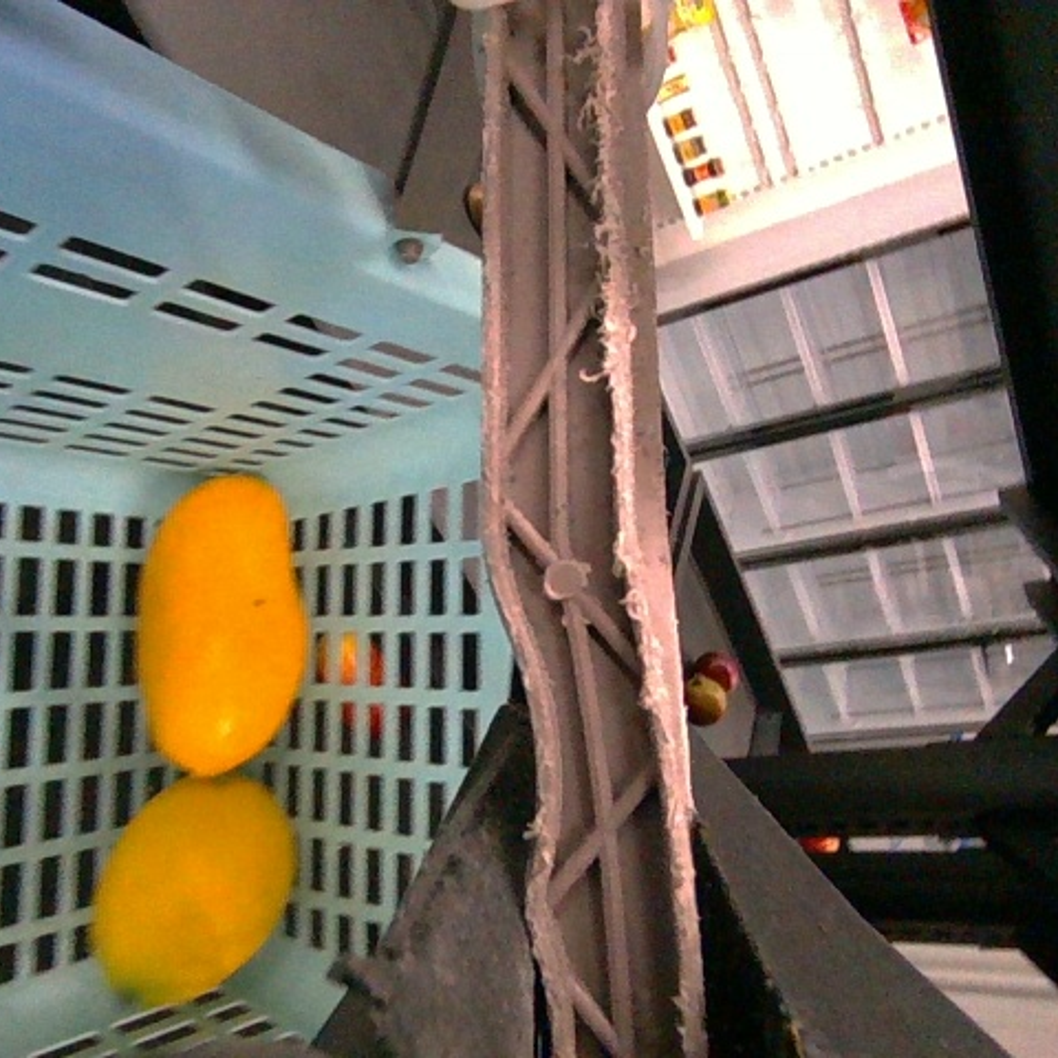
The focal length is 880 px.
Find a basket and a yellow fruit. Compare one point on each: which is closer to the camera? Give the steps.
Basket: pixel (89, 287), depth ≈ 21.6 cm
Yellow fruit: pixel (201, 869), depth ≈ 32.9 cm
Comparison: 21.6 < 32.9
Answer: basket
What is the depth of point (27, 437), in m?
0.319
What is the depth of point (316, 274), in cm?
21.7
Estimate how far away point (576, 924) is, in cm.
7.3
